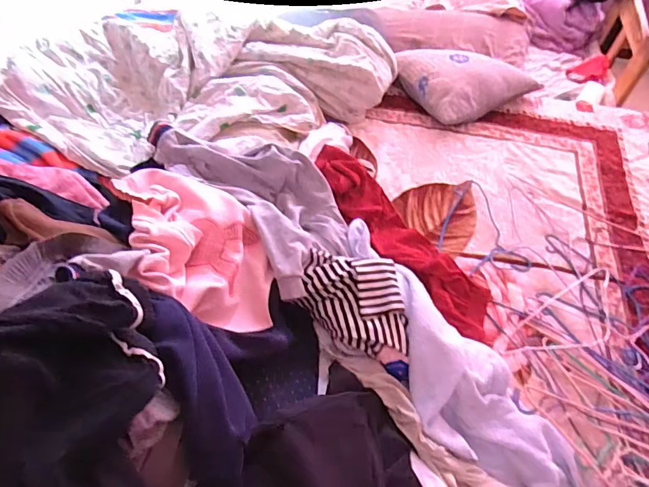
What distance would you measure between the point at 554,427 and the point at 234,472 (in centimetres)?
61.4

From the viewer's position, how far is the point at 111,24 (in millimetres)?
1386

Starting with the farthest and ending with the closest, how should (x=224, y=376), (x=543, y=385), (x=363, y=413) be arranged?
1. (x=543, y=385)
2. (x=363, y=413)
3. (x=224, y=376)

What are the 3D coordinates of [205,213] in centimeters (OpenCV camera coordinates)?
(-23.1, -5.8, 87.0)

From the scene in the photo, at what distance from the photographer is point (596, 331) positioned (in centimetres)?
103.7

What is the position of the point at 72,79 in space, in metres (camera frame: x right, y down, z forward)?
(-0.713, -0.463, 1.264)

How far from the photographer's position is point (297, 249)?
0.88 metres

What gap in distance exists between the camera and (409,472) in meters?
0.74

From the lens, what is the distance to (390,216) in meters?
1.17

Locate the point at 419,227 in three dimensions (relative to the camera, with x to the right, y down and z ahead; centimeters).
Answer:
(25.6, -4.3, 120.6)

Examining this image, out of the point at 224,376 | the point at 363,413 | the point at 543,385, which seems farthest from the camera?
the point at 543,385

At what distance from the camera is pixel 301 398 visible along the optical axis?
77.7 cm

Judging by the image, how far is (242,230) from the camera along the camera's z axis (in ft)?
2.84

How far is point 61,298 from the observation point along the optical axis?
0.51 metres

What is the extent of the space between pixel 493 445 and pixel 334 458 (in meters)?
0.34

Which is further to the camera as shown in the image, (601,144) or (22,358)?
(601,144)

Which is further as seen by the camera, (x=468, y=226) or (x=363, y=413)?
(x=468, y=226)

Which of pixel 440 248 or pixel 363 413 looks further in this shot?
pixel 440 248

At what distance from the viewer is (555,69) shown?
1853 millimetres

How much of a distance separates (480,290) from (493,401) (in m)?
0.30

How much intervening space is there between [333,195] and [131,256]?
520mm

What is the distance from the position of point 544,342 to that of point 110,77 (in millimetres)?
1387

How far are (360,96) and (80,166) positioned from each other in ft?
2.67
